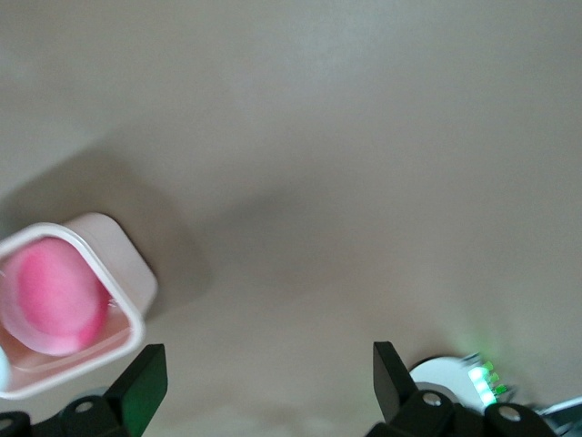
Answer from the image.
The box at <133, 282> is how far from the camera (centimeters)? Tell me briefly.
The box at <133, 282> is at a depth of 56.6 cm.
Tell me how far it is between the box at <133, 282> and the pink toy at <54, 296>. Use centimeters. Answer in a sentence.
In the real scene, the box at <133, 282> and the pink toy at <54, 296> are separated by 11.1 cm, point to point.
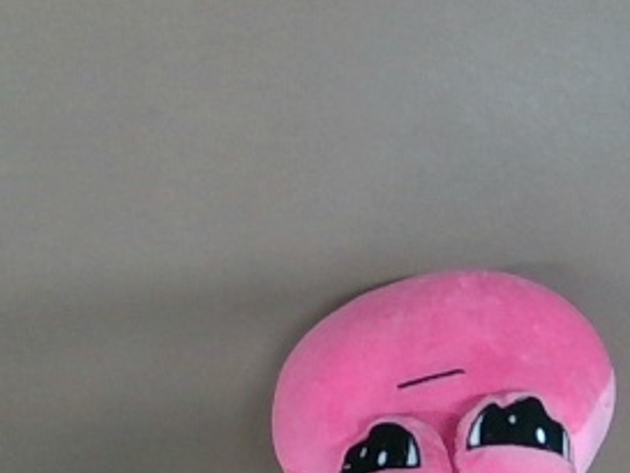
The toy at <446, 407> is how far from the camera (centimeters)? Tell me briefly.
The toy at <446, 407> is at a depth of 42.7 cm.
Tell me how far it is between point <231, 234> and the toy at <446, 407>. Use centimeters. Answer in a sentence.
In the real scene, point <231, 234> and the toy at <446, 407> are separated by 20.7 cm, point to point.
